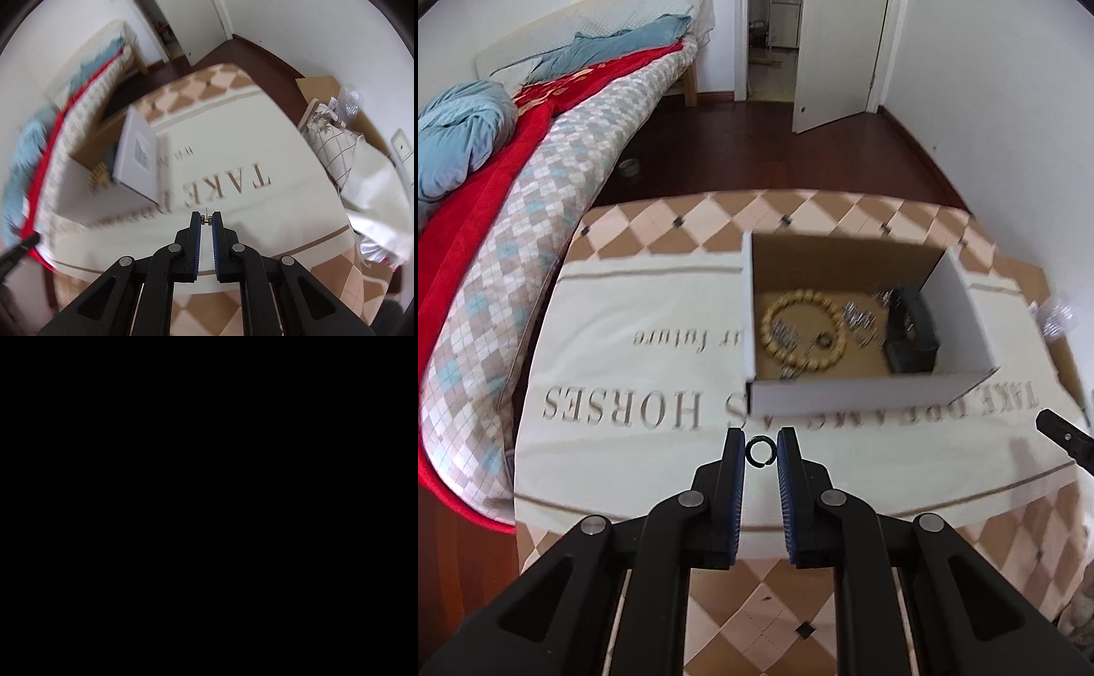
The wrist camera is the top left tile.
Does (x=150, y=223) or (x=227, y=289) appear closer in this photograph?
(x=227, y=289)

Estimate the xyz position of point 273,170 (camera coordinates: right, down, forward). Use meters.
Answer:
(0.073, -0.005, 0.159)

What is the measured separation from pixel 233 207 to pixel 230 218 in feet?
0.04

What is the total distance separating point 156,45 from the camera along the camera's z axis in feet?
4.55

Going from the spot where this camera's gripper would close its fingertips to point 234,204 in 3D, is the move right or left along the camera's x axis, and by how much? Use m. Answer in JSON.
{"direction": "right", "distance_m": 0.028}

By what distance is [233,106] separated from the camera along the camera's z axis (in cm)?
22.0

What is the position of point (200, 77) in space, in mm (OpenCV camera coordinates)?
(-11, -208, 292)

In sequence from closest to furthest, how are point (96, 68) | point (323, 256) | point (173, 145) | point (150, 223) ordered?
point (323, 256)
point (150, 223)
point (173, 145)
point (96, 68)

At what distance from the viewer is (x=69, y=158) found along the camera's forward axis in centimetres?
22.0

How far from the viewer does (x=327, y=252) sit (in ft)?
0.34

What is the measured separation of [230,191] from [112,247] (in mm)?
179

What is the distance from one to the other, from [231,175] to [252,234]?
6.6 cm

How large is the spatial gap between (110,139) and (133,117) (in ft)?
0.26

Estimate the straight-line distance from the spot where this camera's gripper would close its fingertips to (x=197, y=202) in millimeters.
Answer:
44

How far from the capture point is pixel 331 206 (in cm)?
12.2

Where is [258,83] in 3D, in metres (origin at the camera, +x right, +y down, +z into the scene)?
(0.354, -0.625, 0.903)

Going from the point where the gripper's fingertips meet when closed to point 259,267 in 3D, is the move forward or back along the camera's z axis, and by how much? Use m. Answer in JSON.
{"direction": "back", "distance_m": 0.072}

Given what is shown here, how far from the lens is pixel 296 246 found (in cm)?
11.9

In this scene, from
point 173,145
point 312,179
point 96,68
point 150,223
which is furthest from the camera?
point 96,68

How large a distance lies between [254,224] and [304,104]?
0.91m

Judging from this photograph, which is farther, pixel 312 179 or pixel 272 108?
pixel 272 108

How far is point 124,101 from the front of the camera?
144.4 centimetres

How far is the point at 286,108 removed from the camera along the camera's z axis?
749 mm

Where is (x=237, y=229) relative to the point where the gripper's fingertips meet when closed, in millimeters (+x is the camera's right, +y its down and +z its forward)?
(29, 16, 16)

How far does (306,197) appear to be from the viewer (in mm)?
136

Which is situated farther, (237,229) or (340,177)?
(340,177)

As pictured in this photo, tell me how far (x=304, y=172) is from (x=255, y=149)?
6.2 cm
